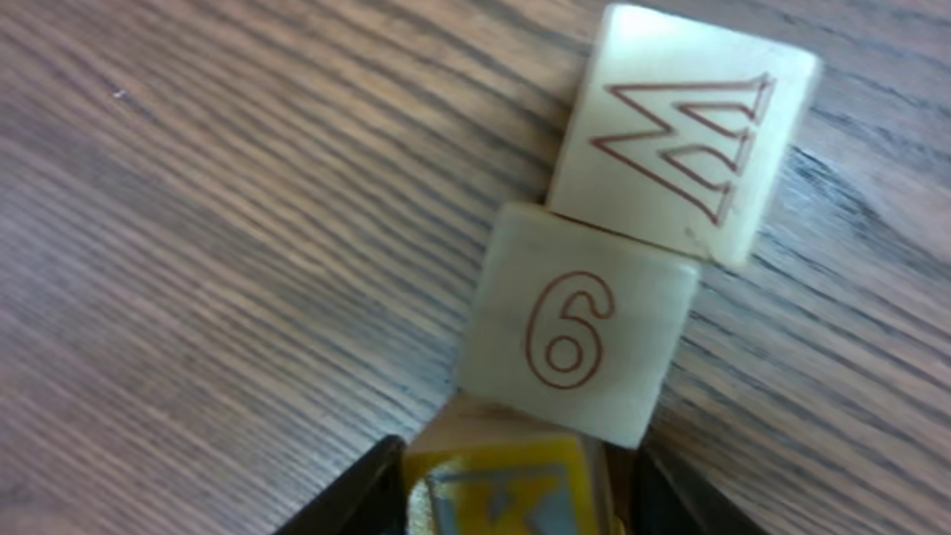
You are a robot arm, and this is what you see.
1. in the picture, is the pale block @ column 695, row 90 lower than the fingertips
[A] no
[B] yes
[A] no
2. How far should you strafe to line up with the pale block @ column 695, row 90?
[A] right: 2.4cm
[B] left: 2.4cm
[A] right: 2.4cm
